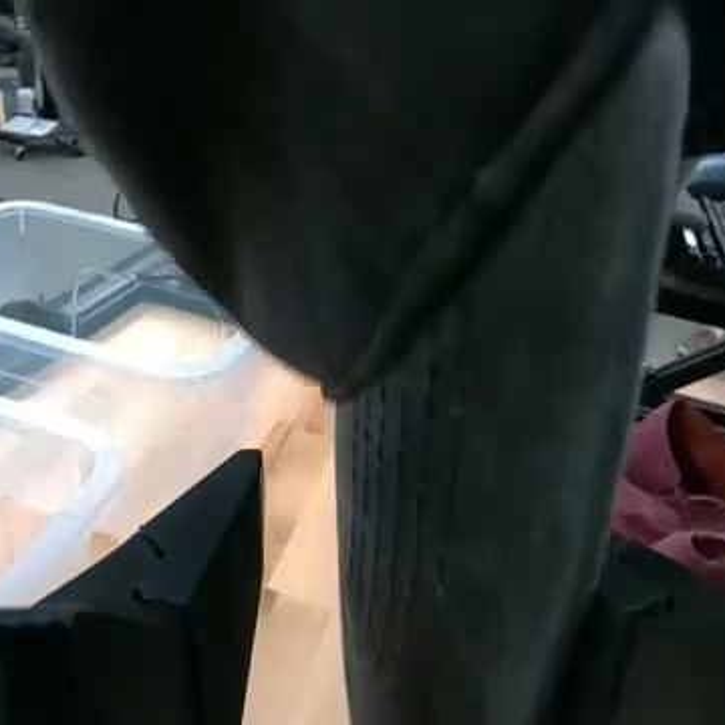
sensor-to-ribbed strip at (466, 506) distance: 6.7 centimetres
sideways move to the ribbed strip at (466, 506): 0.6 centimetres to the right
